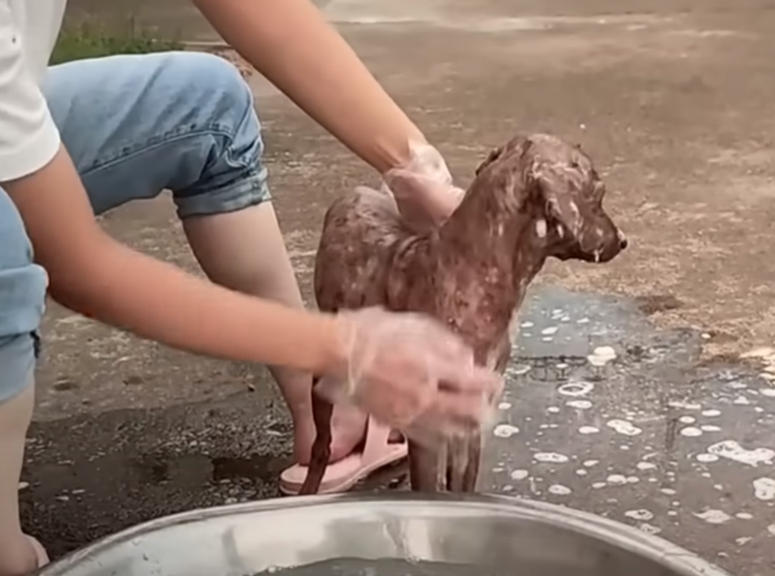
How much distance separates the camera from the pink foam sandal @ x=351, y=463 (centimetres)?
About 264.6 centimetres
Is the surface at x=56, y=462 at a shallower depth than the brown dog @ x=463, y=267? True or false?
False
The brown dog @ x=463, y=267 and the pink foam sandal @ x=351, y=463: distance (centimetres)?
About 46.8 centimetres
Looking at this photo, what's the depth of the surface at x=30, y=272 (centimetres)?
About 210.8 centimetres
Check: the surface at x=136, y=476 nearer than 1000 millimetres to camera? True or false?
False
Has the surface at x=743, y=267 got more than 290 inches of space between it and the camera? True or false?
False
